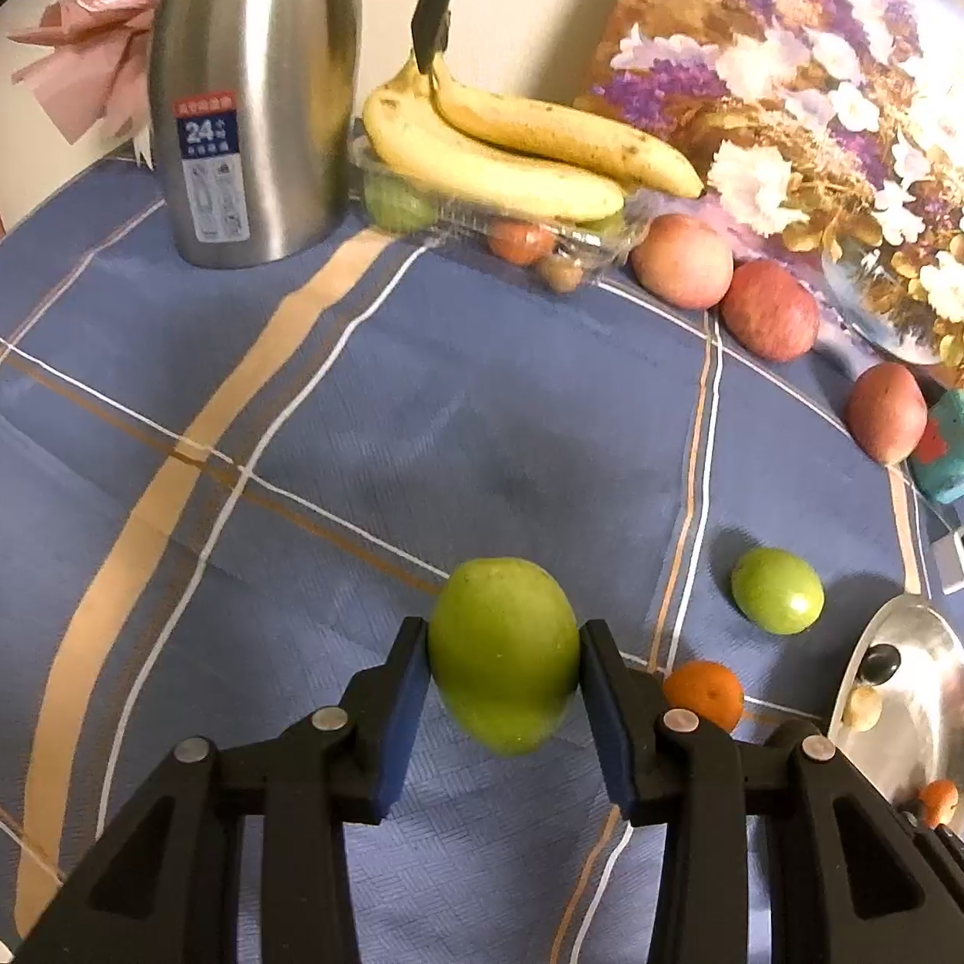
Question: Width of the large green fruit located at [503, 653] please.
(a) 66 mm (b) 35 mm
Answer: (b) 35 mm

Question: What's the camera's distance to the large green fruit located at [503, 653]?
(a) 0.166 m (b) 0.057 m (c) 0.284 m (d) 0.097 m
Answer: (d) 0.097 m

